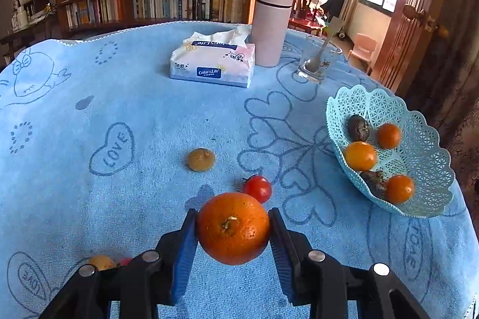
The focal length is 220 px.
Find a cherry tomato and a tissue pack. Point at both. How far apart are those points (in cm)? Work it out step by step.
Cherry tomato: at (258, 187), depth ~ 20.4 cm
Tissue pack: at (202, 59), depth ~ 30.8 cm
Gap in the image plane ~ 18.9 cm
Depth gap = 30.8 - 20.4 = 10.4 cm
Total distance = sqrt(gap in the image plane**2 + depth gap**2) = sqrt(18.9**2 + 10.4**2) = 21.6 cm
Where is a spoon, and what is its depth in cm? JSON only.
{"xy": [312, 64], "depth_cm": 36.0}
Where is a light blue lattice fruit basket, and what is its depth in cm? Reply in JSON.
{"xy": [418, 158], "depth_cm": 25.2}
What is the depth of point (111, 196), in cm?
20.1
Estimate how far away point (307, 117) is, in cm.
30.7
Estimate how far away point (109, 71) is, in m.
0.337
